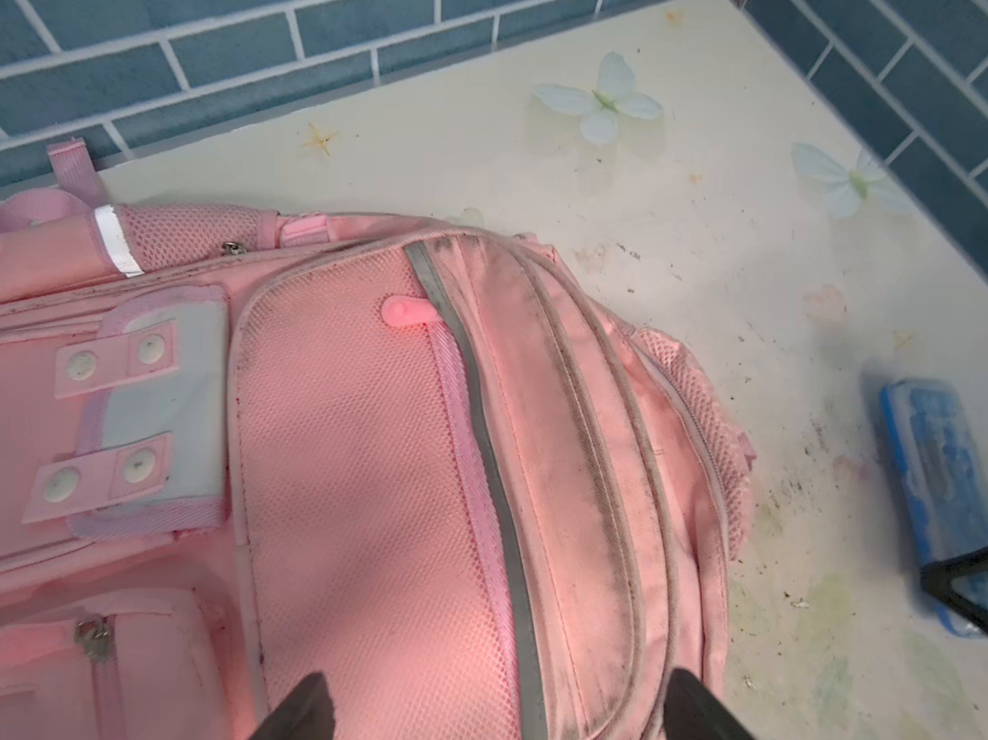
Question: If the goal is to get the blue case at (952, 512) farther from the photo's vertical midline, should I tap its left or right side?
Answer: Left.

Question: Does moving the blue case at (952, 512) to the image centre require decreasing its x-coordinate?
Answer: Yes.

